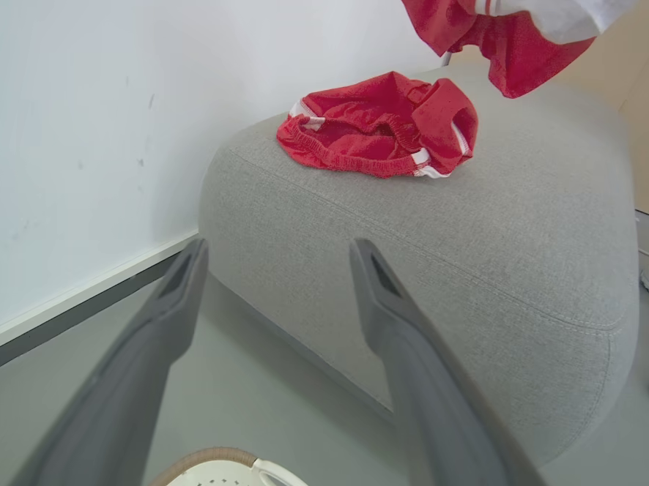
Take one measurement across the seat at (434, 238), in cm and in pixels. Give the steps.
Actual size: about 52.1 cm
Endpoints: (210, 165), (638, 304)
Size in pixels = sqrt((638 - 210)^2 + (304 - 165)^2) = 450 px
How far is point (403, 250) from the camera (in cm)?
37.8
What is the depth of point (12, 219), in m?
0.465
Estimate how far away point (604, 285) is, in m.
0.334
